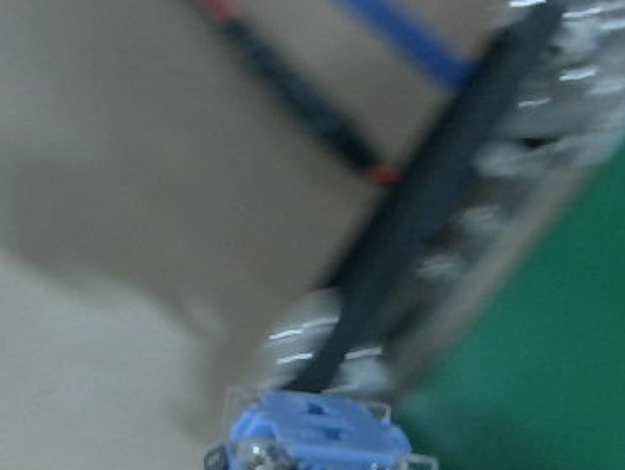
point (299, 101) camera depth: 237 millimeters
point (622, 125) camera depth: 178 millimeters
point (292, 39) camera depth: 235 millimeters
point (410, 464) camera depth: 131 millimeters
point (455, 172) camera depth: 175 millimeters
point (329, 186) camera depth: 242 millimeters
